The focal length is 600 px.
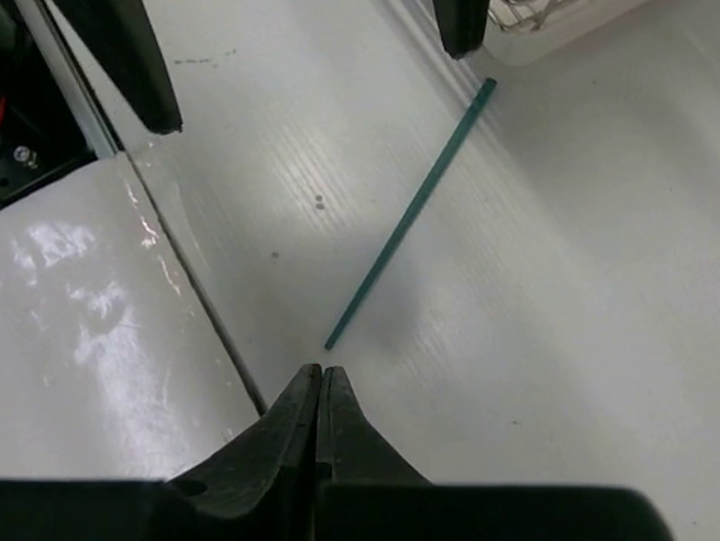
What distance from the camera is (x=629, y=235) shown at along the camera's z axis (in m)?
0.338

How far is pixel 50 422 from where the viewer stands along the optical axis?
315 millimetres

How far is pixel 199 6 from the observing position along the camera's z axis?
1.290 feet

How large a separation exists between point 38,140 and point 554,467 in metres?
0.353

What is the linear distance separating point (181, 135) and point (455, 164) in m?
0.168

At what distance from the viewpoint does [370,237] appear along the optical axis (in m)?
0.344

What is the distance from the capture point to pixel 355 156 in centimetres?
35.8

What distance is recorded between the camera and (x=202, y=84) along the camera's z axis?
376mm

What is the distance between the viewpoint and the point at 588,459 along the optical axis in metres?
0.305

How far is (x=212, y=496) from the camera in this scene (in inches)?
2.69

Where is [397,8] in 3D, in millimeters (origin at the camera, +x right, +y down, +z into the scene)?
(24, -166, 386)

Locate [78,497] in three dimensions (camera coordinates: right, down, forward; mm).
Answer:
(-16, 13, 32)

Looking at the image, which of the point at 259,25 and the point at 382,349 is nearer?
the point at 382,349

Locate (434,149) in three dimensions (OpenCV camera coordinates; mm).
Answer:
(44, -71, 358)

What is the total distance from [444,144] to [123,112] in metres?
0.200

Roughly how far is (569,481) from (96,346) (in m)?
0.265

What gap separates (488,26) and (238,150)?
6.23 inches

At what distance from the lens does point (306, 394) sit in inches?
4.64

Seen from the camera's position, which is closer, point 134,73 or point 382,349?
point 134,73

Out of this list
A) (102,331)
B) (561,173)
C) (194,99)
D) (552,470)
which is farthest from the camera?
(194,99)

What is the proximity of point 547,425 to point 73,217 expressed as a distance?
11.56 inches

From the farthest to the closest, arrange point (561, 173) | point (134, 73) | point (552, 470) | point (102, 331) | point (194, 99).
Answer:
1. point (194, 99)
2. point (561, 173)
3. point (102, 331)
4. point (552, 470)
5. point (134, 73)
